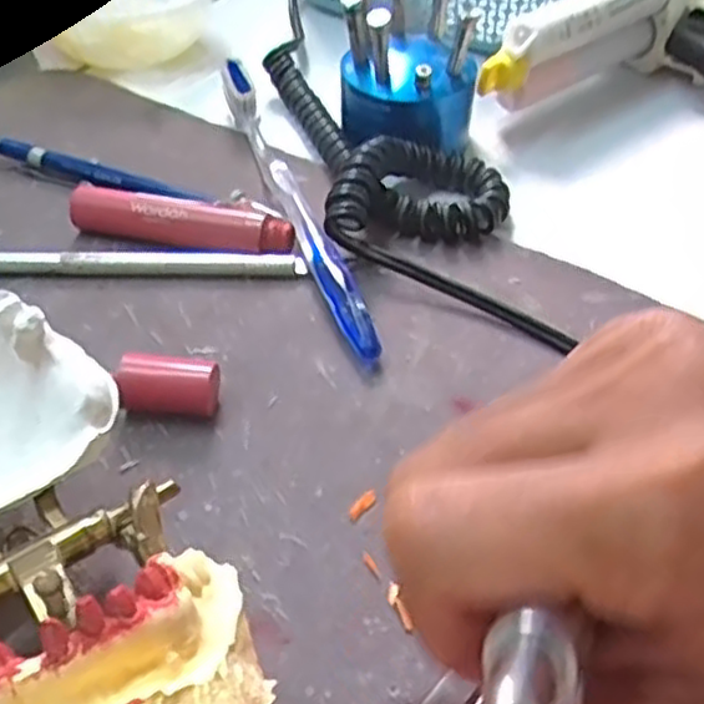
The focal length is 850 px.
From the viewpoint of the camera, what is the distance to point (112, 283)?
316mm

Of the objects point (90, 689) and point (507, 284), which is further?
point (507, 284)

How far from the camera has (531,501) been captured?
12.4cm

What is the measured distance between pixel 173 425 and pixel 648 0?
0.296 m

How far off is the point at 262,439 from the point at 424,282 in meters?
0.089

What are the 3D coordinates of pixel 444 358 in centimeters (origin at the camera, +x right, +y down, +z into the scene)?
(3.2, 0.2, 29.2)

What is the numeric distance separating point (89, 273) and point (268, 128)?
0.428ft

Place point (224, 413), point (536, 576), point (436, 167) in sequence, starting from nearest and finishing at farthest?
point (536, 576)
point (224, 413)
point (436, 167)

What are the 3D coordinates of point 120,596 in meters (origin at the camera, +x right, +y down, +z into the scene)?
(-0.039, 0.041, 0.143)

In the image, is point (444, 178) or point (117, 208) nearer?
point (117, 208)

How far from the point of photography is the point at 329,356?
0.951ft

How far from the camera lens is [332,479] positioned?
0.255 metres

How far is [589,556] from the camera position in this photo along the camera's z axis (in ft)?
0.393

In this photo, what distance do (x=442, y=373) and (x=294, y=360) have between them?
0.050 m

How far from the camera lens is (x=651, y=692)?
13.2 centimetres

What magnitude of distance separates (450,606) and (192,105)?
33.1cm

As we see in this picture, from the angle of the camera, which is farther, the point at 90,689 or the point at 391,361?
the point at 391,361

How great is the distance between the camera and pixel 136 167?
0.372 m

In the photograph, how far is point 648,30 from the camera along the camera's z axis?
42.0 cm

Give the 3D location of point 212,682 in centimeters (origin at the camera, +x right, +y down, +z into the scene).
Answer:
(-2.4, 5.6, 14.6)

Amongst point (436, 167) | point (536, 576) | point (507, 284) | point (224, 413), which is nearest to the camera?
point (536, 576)

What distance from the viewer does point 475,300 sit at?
12.02 inches
